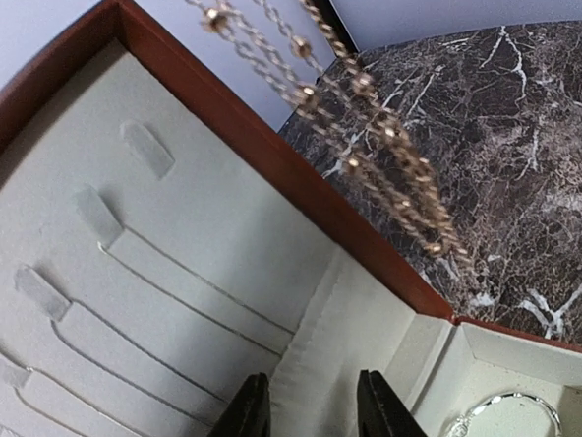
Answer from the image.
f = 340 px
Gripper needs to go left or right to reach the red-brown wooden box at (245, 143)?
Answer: left
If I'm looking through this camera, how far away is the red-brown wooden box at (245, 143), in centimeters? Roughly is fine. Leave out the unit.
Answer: 10
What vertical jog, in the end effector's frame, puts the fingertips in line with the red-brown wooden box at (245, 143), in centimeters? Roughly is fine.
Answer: up 6
